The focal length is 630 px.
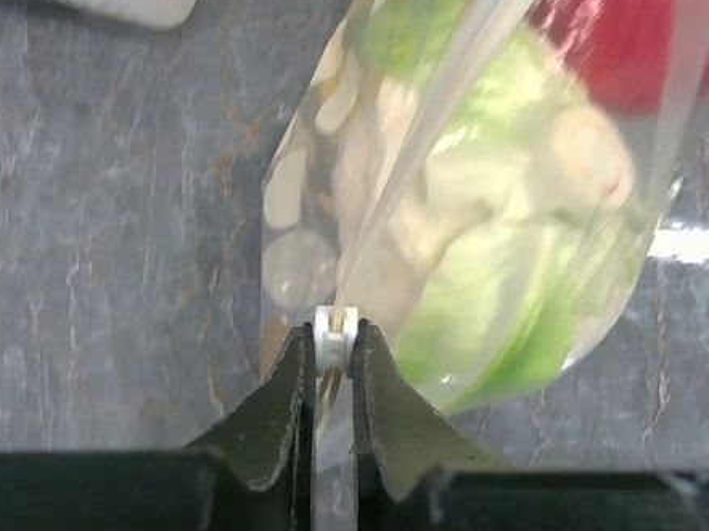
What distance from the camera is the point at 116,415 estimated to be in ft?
1.087

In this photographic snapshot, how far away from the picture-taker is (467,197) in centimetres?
16.3

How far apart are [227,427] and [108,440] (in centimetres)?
27.4

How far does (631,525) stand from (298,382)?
0.267ft

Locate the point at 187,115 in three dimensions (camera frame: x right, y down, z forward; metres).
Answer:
(-0.095, -0.085, 0.354)

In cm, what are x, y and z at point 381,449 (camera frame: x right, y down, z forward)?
(0.3, 2.3, 8.0)

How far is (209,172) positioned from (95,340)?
0.362ft

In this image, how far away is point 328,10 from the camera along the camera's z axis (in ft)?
1.163

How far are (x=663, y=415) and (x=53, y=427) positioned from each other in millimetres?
311

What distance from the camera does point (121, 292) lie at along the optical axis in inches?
13.46

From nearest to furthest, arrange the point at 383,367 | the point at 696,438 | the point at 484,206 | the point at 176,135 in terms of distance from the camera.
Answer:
the point at 383,367
the point at 484,206
the point at 696,438
the point at 176,135

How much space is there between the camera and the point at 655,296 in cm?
31.0

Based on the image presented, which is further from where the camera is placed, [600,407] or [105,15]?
[105,15]

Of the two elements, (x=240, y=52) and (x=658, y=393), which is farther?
(x=240, y=52)

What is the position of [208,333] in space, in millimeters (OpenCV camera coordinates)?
(-78, 36, 333)

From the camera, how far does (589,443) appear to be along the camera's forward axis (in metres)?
0.303

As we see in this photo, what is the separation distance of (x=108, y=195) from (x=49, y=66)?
0.092 metres

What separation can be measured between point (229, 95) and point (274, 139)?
0.124 feet

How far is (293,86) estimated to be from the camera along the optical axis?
34.8 cm

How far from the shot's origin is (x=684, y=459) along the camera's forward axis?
11.71 inches

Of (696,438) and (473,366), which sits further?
(696,438)

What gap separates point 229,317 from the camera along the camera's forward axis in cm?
33.3

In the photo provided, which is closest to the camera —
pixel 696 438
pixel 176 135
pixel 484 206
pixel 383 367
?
pixel 383 367
